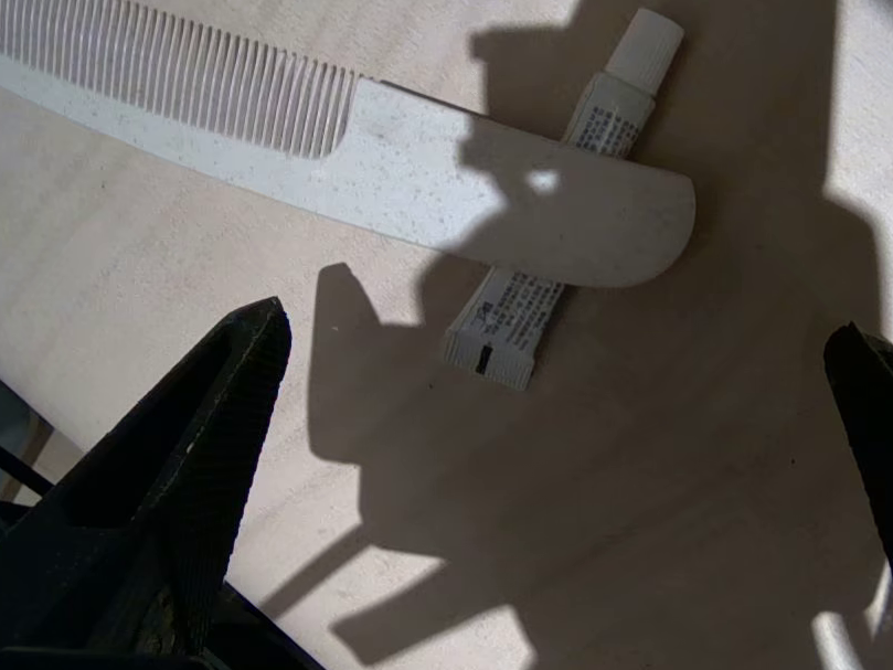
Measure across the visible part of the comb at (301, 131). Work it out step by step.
True span: about 2.7 cm
Edge pixels: (280, 200), (324, 62)
Span in the image = sqrt((324 - 280)^2 + (200 - 62)^2) = 145 px
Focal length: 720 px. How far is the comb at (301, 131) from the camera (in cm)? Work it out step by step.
Depth = focal length * true span / span in the image = 720 * 2.7 / 145 = 13.4 cm
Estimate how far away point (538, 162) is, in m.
0.126
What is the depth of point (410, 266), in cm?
13.9
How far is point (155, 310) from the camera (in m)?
0.157
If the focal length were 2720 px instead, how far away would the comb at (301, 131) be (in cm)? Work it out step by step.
Depth = focal length * true span / span in the image = 2720 * 2.7 / 145 = 50.6 cm
